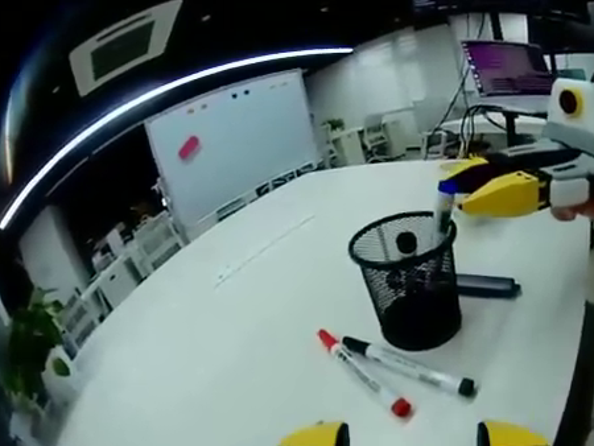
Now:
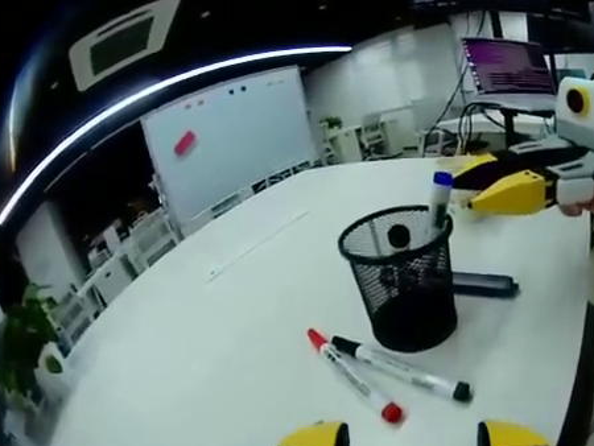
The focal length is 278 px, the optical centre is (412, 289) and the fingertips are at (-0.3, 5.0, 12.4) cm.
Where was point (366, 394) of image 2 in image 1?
[376, 391]
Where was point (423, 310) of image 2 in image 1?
[429, 311]
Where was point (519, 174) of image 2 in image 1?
[511, 176]
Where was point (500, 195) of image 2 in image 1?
[491, 197]
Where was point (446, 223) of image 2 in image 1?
[450, 229]
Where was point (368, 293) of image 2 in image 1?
[378, 295]
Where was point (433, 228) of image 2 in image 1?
[438, 234]
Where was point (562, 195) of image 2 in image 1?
[556, 197]
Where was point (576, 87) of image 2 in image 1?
[569, 88]
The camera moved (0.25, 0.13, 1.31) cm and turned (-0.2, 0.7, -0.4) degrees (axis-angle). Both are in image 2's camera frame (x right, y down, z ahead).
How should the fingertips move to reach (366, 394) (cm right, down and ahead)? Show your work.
Same point in image 1: (376, 391)
Lens distortion: small
With the camera's turn undone = (376, 391) rotated by (0.2, -0.7, 0.4) degrees = (372, 390)
Disparity in x = 372 − 366 = 6 px, too small to triangulate
Estimated depth ≈ 19.7 cm
Right of the camera ≈ -3.5 cm
Down from the camera ≈ 7.9 cm
Offset = (right, down, depth) − fingertips = (-3.5, 7.9, 19.7) − (-0.3, 5.0, 12.4) = (-3.2, 2.9, 7.3) cm
Would the fingertips close on that exact spot? no
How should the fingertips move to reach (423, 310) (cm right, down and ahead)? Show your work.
Same point in image 1: (429, 311)
Lens distortion: small
With the camera's turn undone = (429, 311) rotated by (0.2, -0.7, 0.4) degrees = (425, 310)
Disparity in x = 425 − 423 = 2 px, too small to triangulate
Estimated depth ≈ 21.3 cm
Right of the camera = (x − centre x) × depth / focal length = (423 − 412) × 21.3 / 278 = 0.8 cm
Down from the camera = (y − centre y) × depth / focal length = (310 − 289) × 21.3 / 278 = 1.6 cm
Offset = (right, down, depth) − fingertips = (0.8, 1.6, 21.3) − (-0.3, 5.0, 12.4) = (1.1, -3.4, 8.9) cm
Would the fingertips close on that exact spot? no
